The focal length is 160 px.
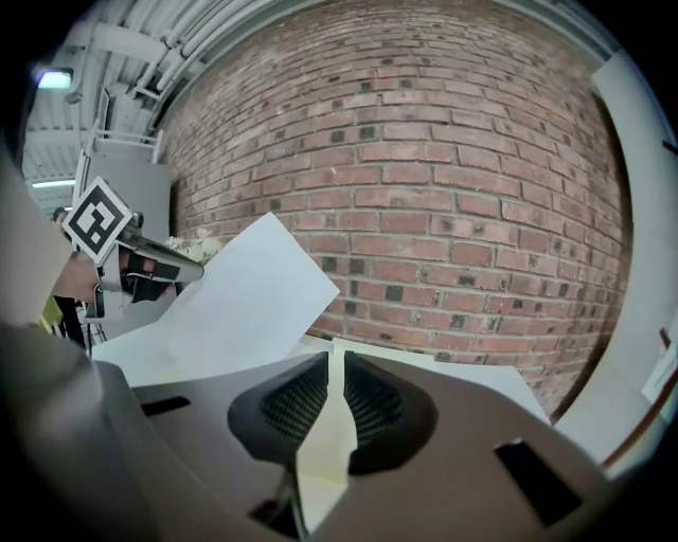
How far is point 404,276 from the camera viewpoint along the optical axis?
37.0 cm

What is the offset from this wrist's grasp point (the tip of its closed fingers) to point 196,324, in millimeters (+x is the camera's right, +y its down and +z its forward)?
(-208, 26, 84)

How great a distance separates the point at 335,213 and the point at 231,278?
0.944ft

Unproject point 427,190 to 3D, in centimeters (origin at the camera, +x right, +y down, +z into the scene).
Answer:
(20.6, -19.0, 31.5)

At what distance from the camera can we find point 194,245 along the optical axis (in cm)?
34.8

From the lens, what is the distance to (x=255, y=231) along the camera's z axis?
0.244 m

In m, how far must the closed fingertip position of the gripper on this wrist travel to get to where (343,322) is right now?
0.352

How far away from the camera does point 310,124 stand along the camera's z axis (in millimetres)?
363

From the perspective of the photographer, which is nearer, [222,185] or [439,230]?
[439,230]

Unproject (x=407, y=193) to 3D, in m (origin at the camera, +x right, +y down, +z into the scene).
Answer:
(0.162, -0.184, 0.332)

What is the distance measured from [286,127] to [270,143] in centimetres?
7.3

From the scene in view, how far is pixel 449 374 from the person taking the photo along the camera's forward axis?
30.9 cm

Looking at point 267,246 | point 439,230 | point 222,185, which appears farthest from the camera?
point 222,185

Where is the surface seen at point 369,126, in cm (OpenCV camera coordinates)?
(8.1, -37.3, 32.0)

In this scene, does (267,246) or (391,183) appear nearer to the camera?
(267,246)

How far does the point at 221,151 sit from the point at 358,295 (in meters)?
0.792

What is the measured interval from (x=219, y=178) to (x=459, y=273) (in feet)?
2.912

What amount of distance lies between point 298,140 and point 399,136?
286 mm

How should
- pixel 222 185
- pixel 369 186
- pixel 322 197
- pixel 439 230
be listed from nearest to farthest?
pixel 439 230, pixel 369 186, pixel 322 197, pixel 222 185

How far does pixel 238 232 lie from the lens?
0.523 m

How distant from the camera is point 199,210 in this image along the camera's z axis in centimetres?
59.4

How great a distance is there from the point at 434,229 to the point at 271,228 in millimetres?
344

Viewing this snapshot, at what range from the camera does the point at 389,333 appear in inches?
16.02

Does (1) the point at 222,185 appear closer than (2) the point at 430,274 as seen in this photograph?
No

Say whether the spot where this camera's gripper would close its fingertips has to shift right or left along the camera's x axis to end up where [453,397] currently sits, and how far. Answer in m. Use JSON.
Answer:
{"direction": "right", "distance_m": 0.056}

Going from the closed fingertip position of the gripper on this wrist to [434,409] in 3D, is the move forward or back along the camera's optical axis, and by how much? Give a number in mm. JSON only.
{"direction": "back", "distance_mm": 63}

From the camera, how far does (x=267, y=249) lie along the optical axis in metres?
0.246
